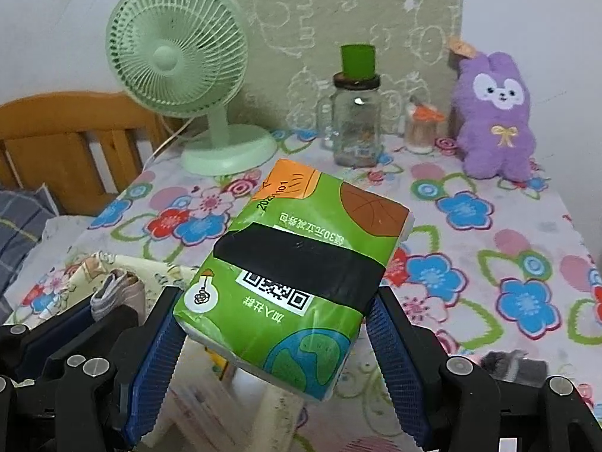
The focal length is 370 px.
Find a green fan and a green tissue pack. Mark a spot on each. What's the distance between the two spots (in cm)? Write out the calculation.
Green fan: at (176, 44), depth ≈ 43.1 cm
Green tissue pack: at (284, 288), depth ≈ 10.5 cm
Offset across the image ≈ 26.3 cm
Depth offset = 43.1 - 10.5 = 32.6 cm
Straight-line distance = √(offset across the image² + depth offset²) = √(26.3² + 32.6²) = 41.9 cm
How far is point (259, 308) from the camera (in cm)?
10.2
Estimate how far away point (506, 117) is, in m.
0.469
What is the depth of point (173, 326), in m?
0.100
